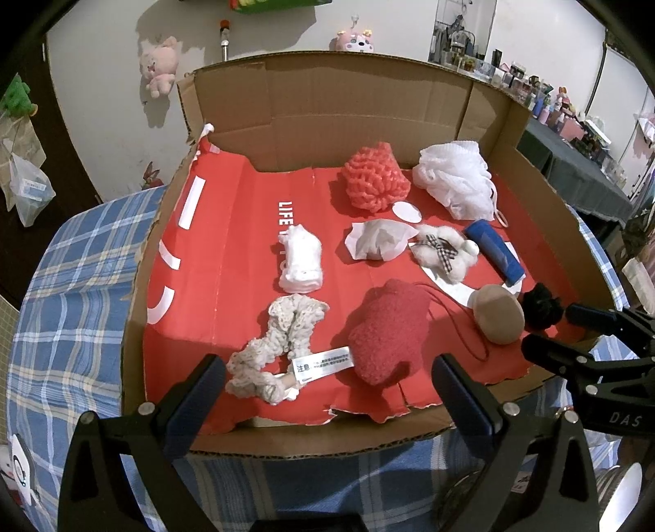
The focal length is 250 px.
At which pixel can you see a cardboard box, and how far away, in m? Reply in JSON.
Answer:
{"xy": [328, 102], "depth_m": 0.199}

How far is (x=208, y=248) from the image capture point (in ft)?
0.56

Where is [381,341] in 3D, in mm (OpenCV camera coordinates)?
(30, 32, 134)

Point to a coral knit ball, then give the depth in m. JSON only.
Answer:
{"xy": [375, 178], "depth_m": 0.192}

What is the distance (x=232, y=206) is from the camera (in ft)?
0.66

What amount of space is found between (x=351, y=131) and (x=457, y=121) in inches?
5.03

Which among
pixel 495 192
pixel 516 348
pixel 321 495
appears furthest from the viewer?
pixel 495 192

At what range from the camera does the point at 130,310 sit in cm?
10.0

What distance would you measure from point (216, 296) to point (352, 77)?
22.5 centimetres

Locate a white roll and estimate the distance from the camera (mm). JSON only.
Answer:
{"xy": [301, 260], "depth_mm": 172}

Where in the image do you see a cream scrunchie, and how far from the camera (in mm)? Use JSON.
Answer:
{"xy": [278, 348], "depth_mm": 146}

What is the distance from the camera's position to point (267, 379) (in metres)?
0.12

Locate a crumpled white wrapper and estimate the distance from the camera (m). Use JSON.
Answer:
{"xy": [377, 240], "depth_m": 0.182}

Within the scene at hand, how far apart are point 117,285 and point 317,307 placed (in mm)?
196

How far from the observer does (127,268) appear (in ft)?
0.62

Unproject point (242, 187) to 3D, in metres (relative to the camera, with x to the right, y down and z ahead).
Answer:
(-0.082, -0.093, 0.219)

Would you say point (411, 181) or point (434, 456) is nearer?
point (434, 456)

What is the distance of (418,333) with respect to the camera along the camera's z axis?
0.14 metres

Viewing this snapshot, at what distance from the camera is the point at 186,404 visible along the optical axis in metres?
0.07

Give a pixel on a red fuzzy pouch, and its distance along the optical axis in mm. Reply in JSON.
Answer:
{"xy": [389, 332], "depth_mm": 137}

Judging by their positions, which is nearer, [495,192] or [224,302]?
[224,302]

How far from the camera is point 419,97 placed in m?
0.20

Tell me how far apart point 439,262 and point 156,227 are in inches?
8.17
